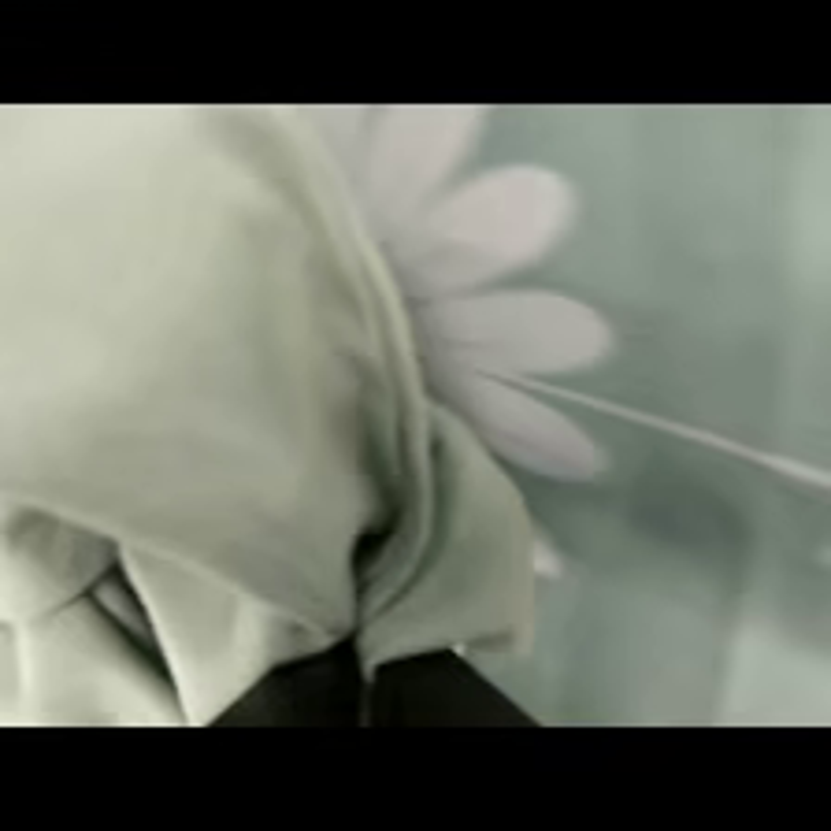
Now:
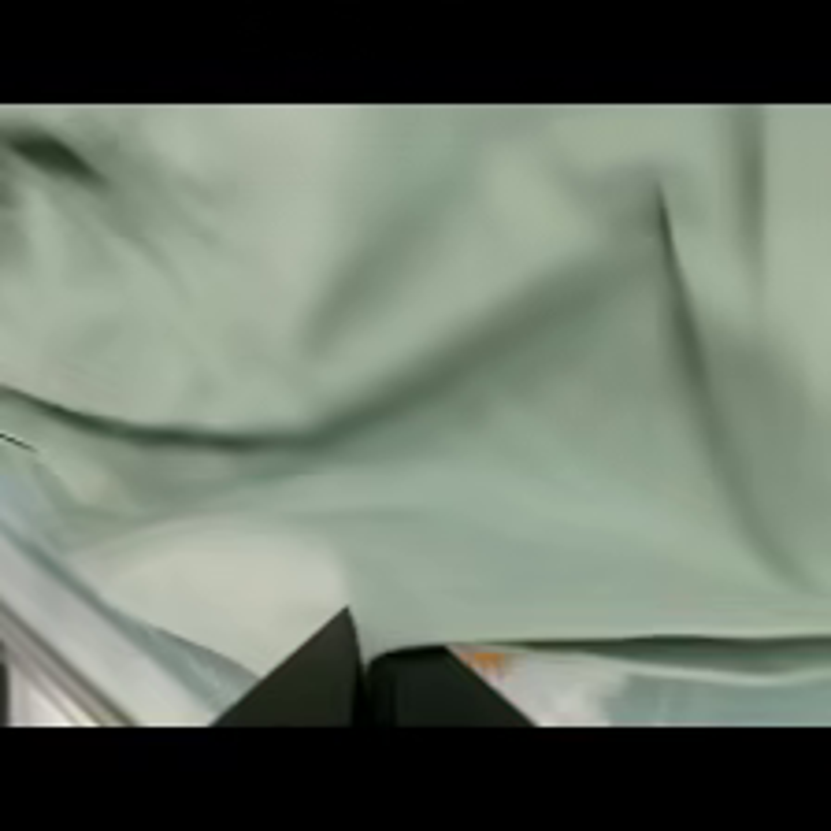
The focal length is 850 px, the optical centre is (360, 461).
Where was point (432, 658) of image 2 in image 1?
on the gripper
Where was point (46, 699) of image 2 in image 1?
out of view
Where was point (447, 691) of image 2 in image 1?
on the gripper
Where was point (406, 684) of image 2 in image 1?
on the gripper
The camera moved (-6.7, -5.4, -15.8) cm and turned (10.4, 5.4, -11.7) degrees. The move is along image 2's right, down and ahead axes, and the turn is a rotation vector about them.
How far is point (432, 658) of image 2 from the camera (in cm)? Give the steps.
Match in image 1: it moves with the camera, so can't triangulate
Depth ≈ 15.9 cm
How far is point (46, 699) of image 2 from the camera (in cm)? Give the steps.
Match in image 1: out of view, so can't triangulate
Depth ≈ 60.8 cm
